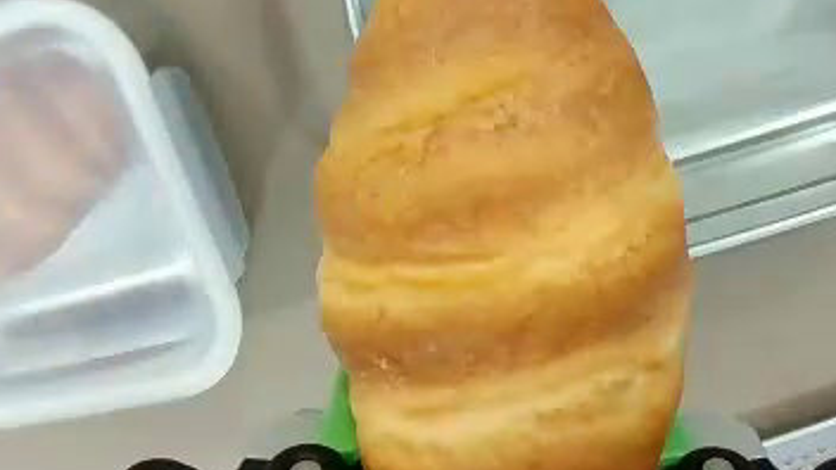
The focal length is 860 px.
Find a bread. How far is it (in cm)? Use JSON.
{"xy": [502, 297], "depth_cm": 9.6}
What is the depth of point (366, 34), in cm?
10.8
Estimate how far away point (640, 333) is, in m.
0.101
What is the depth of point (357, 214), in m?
0.101
